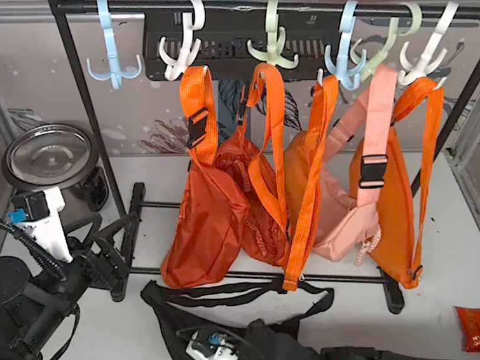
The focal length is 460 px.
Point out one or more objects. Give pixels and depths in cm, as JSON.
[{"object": "pink sling bag", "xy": [349, 230], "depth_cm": 85.7}, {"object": "bright orange sling bag", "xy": [402, 207], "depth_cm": 89.5}]
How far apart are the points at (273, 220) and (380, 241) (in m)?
0.244
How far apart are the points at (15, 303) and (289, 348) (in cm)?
31.3
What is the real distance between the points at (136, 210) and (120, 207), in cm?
12.4
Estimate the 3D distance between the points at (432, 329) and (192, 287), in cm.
48.8
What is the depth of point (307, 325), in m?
0.921
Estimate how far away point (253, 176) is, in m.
0.812
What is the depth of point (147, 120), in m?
1.203
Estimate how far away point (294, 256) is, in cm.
83.6
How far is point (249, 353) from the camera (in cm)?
57.6
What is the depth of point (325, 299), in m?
0.961
